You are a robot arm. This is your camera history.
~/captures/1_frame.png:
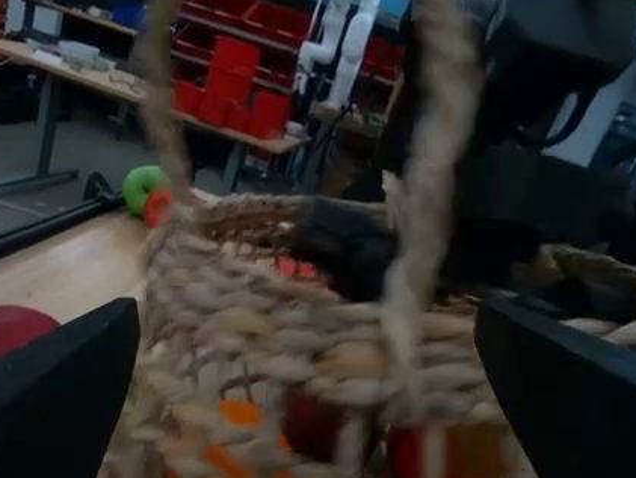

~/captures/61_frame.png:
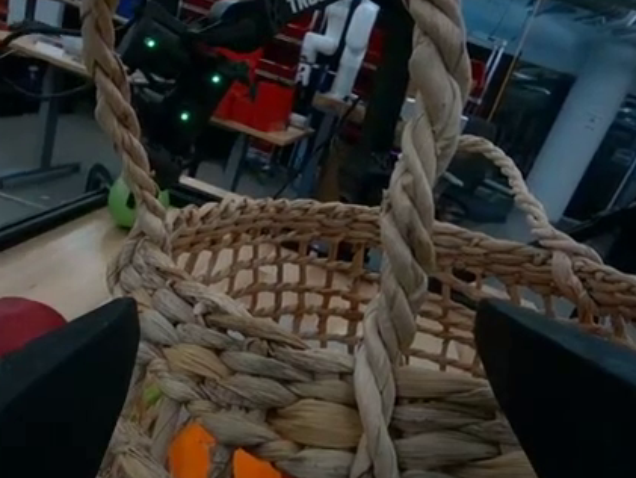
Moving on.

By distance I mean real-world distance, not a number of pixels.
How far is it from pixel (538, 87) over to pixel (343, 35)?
It's about 341.9 centimeters.
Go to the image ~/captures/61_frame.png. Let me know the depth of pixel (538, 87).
It's roughly 501.7 centimeters from the lens.
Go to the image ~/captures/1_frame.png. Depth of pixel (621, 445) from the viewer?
Pixel (621, 445) sits about 7.4 centimeters away.
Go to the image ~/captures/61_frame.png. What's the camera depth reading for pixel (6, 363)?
Looks like 6.8 centimeters.
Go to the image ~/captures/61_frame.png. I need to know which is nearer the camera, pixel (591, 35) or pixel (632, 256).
Should be pixel (632, 256).
